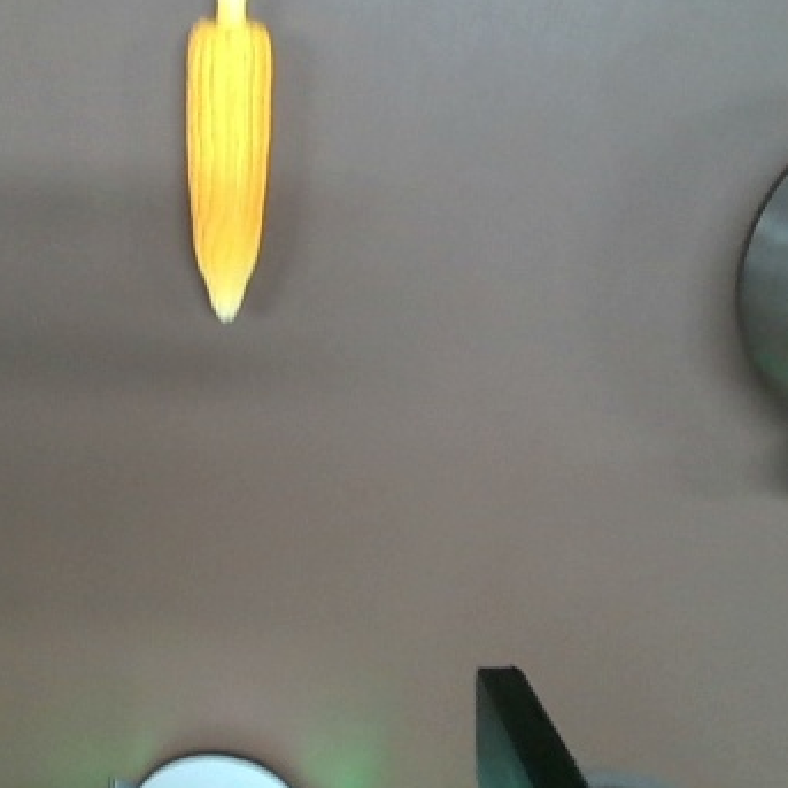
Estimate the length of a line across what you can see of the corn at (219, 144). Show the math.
Physical size ≈ 5.1 cm
Edge pixels: (187, 144), (269, 144)
Size in pixels = 269 − 187 = 82 px
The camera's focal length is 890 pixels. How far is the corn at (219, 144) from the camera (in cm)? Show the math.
Distance = focal length × physical size / size in pixels = 890 × 5.1 / 82 = 55.4 cm
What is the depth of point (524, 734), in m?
0.124
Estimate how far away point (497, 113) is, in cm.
55.2
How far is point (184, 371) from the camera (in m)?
0.622
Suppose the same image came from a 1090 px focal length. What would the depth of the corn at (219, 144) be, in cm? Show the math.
Distance = focal length × physical size / size in pixels = 1090 × 5.1 / 82 = 67.8 cm
